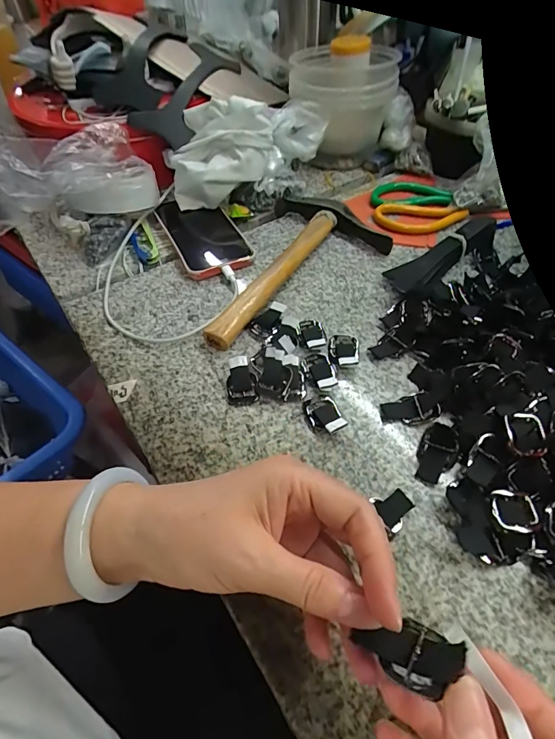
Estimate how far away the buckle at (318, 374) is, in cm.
34.1
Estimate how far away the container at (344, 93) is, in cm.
54.7
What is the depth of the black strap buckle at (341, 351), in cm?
35.8
